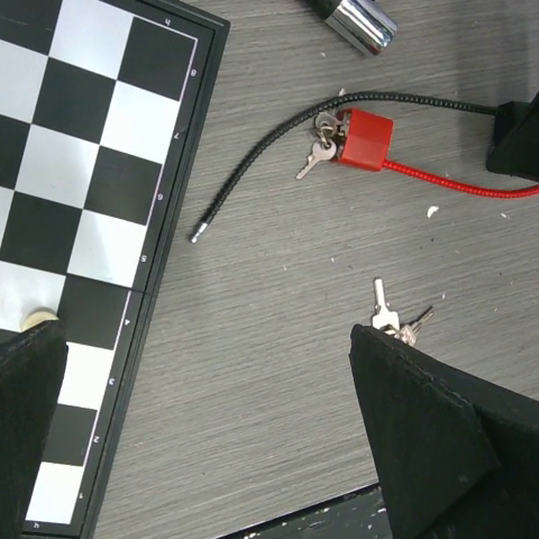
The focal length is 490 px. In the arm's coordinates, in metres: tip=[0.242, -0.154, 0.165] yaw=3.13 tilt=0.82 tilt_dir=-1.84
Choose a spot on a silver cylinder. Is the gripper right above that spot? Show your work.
Silver cylinder: pixel (372, 38)
Where the gripper would land: (149, 284)
Offset right in the image ≈ 0.135 m
Offset up in the image ≈ 0.145 m
Image right, in the arm's axes = (cos(yaw), sin(yaw)) = (cos(3.13), sin(3.13)) = (-1.000, 0.012)
Image up, in the arm's axes = (-sin(yaw), cos(yaw)) = (-0.012, -1.000)
Move = offset right × image right + offset up × image up = 0.135 × (-1.000, 0.012) + 0.145 × (-0.012, -1.000) = (-0.137, -0.143) m
New position = tip + move = (0.242, -0.154) + (-0.137, -0.143) = (0.105, -0.297) m
Distance to move = √((-0.137)² + (-0.143)²) = 0.198 m
Lined up (within 0.02 m)? 0.198 ≥ 0.02, so no
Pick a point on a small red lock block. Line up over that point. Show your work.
Small red lock block: pixel (365, 128)
Where the gripper would land: (149, 284)
Offset right in the image ≈ 0.134 m
Offset up in the image ≈ 0.092 m
Image right, in the arm's axes = (cos(yaw), sin(yaw)) = (cos(3.13), sin(3.13)) = (-1.000, 0.012)
Image up, in the arm's axes = (-sin(yaw), cos(yaw)) = (-0.012, -1.000)
Move = offset right × image right + offset up × image up = 0.134 × (-1.000, 0.012) + 0.092 × (-0.012, -1.000) = (-0.135, -0.090) m
New position = tip + move = (0.242, -0.154) + (-0.135, -0.090) = (0.107, -0.244) m
Distance to move = √((-0.135)² + (-0.090)²) = 0.162 m
Already lined up (within 0.02 m)? 0.162 ≥ 0.02, so no
